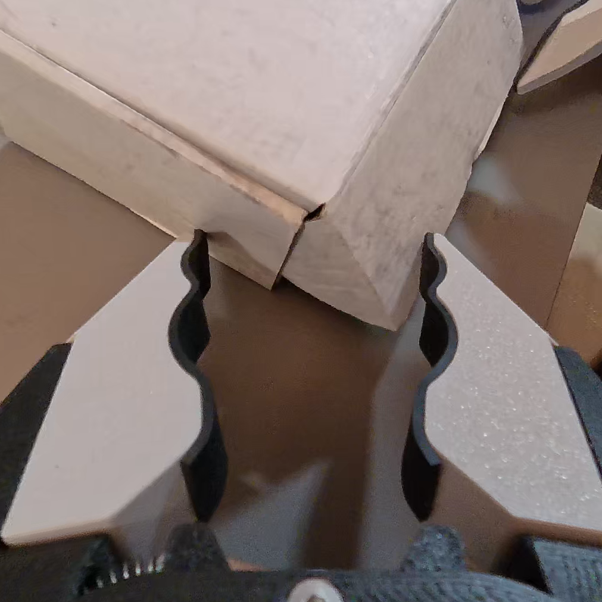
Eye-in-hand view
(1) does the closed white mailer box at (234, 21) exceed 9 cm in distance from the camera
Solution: yes
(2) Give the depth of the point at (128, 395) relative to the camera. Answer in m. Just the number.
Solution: 0.082
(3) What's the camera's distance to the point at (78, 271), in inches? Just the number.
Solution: 6.2
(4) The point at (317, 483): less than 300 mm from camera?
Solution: yes
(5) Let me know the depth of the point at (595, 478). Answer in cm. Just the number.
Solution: 6.7
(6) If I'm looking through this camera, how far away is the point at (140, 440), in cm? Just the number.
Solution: 7.5
